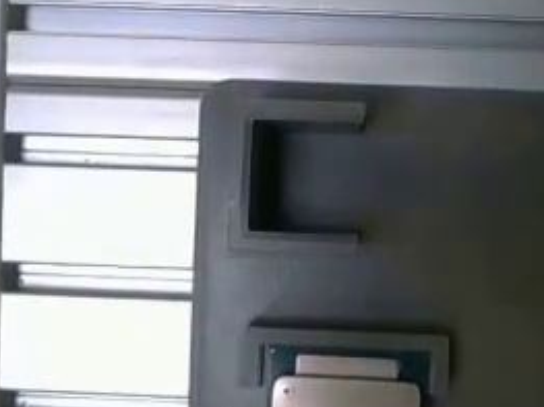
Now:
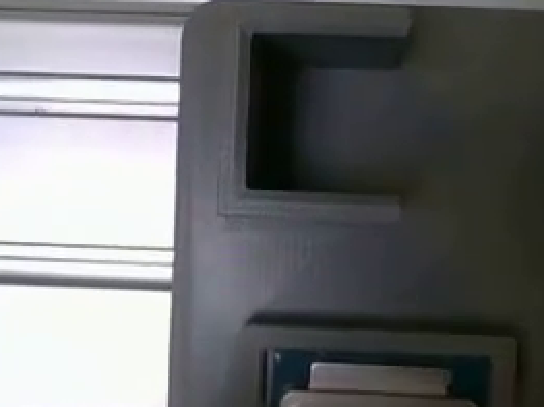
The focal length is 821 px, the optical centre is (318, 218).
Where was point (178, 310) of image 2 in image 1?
[197, 318]
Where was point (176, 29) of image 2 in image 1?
[196, 101]
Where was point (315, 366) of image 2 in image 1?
[299, 358]
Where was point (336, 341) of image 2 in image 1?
[315, 339]
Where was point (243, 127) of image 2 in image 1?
[245, 186]
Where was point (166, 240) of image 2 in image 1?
[188, 262]
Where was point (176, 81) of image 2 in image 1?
[196, 141]
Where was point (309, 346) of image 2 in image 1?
[295, 342]
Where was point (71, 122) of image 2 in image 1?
[114, 172]
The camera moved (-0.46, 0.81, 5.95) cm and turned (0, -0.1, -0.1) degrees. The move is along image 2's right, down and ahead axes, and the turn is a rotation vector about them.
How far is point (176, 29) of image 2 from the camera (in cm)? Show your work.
Same point in image 1: (196, 101)
Lens distortion: small
Corrected for the turn = (196, 101) rotated by (0, 0.1, 0.1) degrees = (198, 101)
Parallax in y = 101 - 29 = 72 px
Pixels from centre = 101 - 218 = -117 px
Depth = (focal length × move down - pixels from centre × move ahead) / parallax = (821 × 0.81 - (-117) × 5.95) / 72 = (665.01 - (-696.15)) / 72 = 1361.16 / 72 = 18.9 cm
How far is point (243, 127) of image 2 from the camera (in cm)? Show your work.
Same point in image 1: (245, 186)
Lens distortion: small
Corrected for the turn = (245, 186) rotated by (0, 0.1, 0.1) degrees = (246, 186)
Parallax in y = 186 - 127 = 59 px
Pixels from centre = 186 - 218 = -32 px
Depth = (focal length × move down - pixels from centre × move ahead) / parallax = (821 × 0.81 - (-32) × 5.95) / 59 = (665.01 - (-190.4)) / 59 = 855.41 / 59 = 14.5 cm
